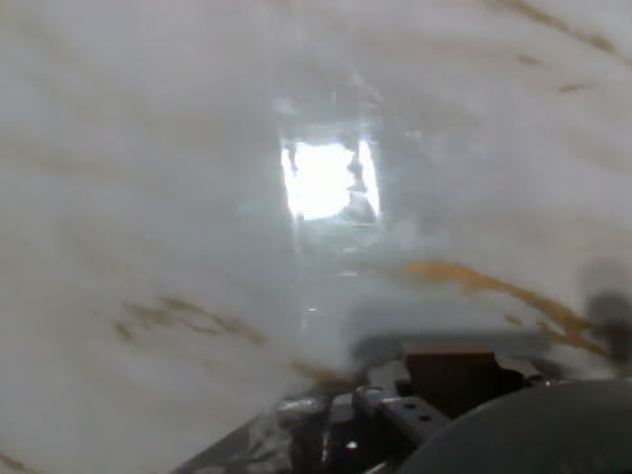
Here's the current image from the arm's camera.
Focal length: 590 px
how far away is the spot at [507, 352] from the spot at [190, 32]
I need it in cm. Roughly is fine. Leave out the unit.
22

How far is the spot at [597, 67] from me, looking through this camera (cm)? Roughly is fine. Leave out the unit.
29

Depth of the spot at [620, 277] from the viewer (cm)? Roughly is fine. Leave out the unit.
28

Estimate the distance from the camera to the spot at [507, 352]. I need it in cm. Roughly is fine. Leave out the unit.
29

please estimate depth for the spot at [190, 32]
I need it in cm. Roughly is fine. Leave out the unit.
30

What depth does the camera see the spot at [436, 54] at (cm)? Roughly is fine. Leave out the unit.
30

